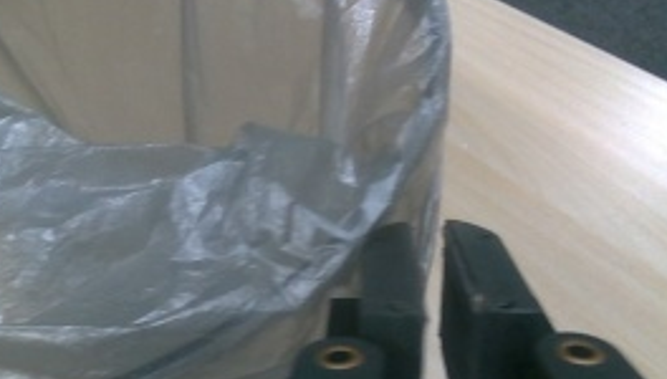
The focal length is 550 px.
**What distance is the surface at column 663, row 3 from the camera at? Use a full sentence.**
Seen from the camera, the surface at column 663, row 3 lies at a depth of 52.8 inches.

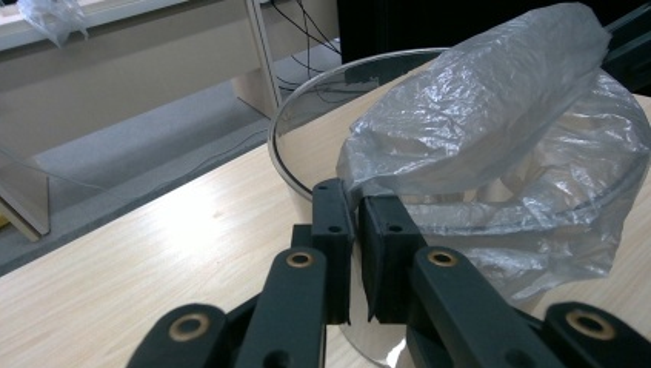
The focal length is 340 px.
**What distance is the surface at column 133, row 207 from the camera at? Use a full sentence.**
Seen from the camera, the surface at column 133, row 207 lies at a depth of 57.7 inches.

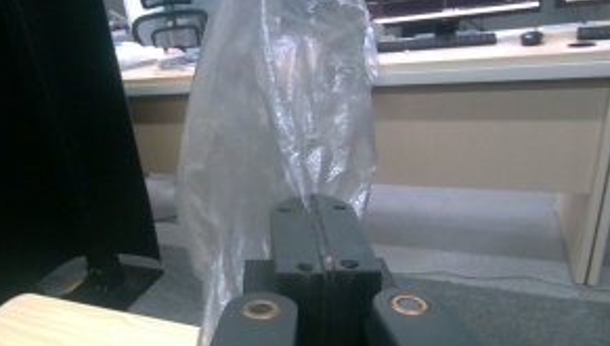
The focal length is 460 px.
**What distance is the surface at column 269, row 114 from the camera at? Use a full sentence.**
Seen from the camera, the surface at column 269, row 114 lies at a depth of 5.4 inches.

